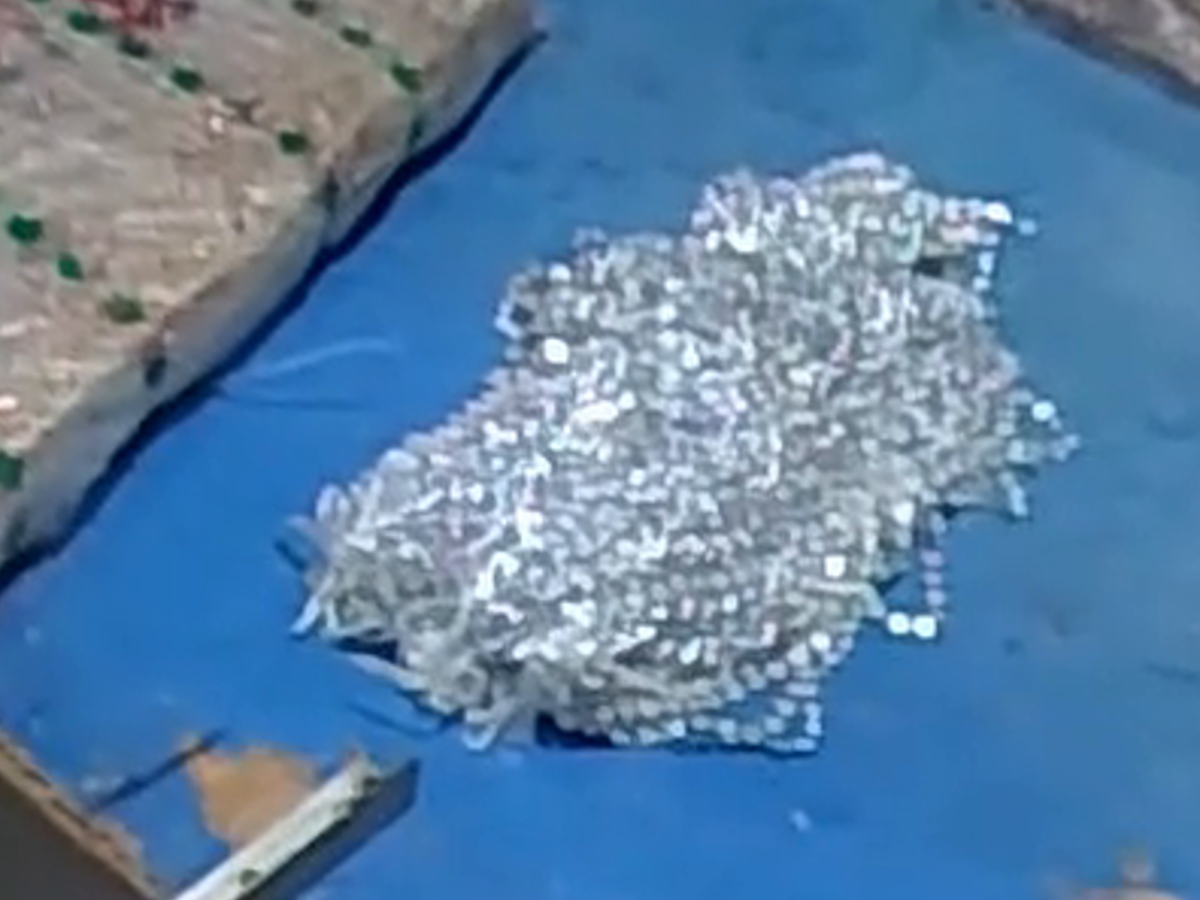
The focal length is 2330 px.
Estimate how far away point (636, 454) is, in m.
0.941
